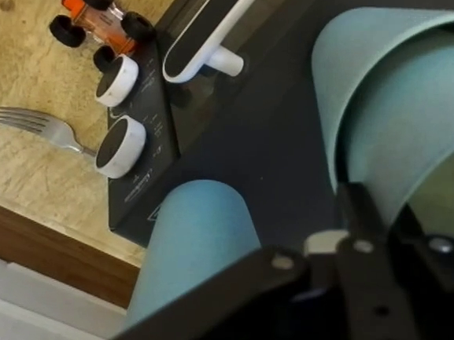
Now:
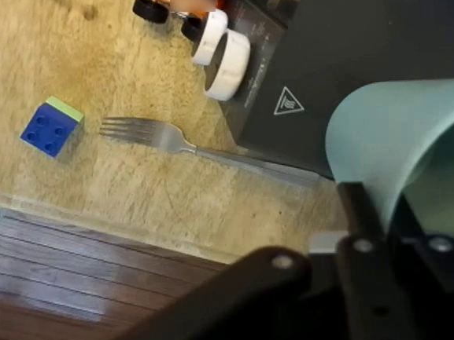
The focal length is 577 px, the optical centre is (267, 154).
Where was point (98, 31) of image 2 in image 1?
[11, 23]
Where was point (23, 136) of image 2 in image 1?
out of view
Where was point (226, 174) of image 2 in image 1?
hidden
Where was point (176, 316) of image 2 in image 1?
on the gripper
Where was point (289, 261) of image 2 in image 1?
on the gripper
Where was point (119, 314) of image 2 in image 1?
out of view
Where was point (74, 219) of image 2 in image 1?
out of view
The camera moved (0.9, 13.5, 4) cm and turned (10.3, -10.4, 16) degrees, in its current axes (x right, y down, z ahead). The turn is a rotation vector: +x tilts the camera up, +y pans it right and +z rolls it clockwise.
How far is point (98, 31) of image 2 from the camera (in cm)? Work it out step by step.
Match in image 1: (11, 23)
Lens distortion: small
Corrected for the turn = (11, 23) rotated by (-10.3, 10.4, -16) degrees = (120, 188)
Parallax in y = 188 - 31 = 157 px
Pixels from centre = 188 - 154 = 34 px
Depth = (focal length * move down - pixels from centre * move ahead) / parallax = (577 * 13.5 - 34 * 4) / 157 = (7789.5 - 136) / 157 = 7653.5 / 157 = 48.7 cm
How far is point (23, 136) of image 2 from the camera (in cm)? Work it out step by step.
Match in image 1: out of view, so can't triangulate
Estimated depth ≈ 47.3 cm
